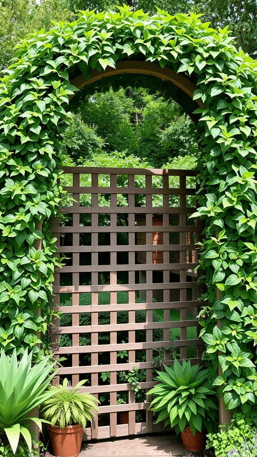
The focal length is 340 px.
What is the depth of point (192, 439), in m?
2.666
